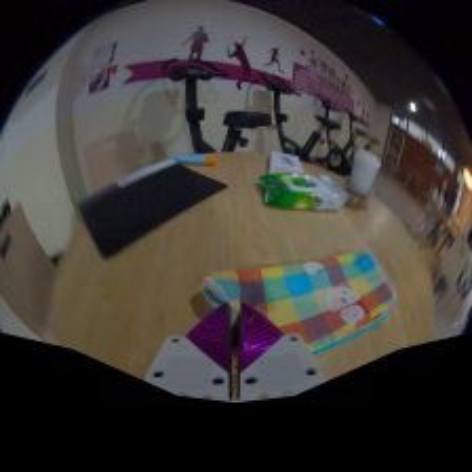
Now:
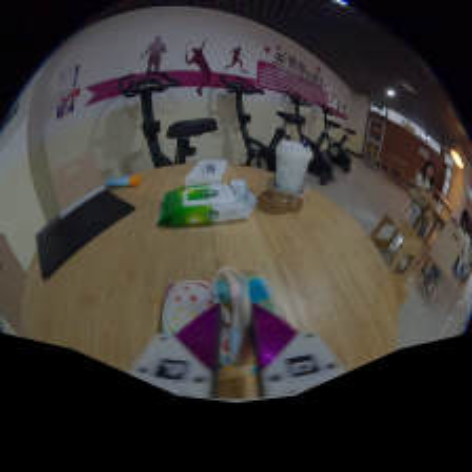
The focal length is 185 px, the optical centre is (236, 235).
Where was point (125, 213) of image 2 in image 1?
[217, 190]
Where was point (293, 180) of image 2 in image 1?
[367, 183]
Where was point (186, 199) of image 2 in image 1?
[292, 184]
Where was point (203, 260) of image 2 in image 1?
[323, 240]
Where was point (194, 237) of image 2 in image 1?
[306, 220]
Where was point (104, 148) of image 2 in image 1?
[139, 129]
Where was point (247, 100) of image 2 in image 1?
[284, 99]
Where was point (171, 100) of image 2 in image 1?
[211, 90]
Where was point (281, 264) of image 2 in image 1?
[373, 249]
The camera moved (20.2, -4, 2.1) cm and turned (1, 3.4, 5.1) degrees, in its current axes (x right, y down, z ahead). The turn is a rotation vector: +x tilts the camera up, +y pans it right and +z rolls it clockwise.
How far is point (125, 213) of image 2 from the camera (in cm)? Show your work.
In image 1: (217, 190)
Lens distortion: too large to triangulate
Depth by eye ≈ 40.0 cm
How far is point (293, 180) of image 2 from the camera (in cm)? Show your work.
In image 1: (367, 183)
Lens distortion: too large to triangulate
Depth by eye ≈ 42.6 cm
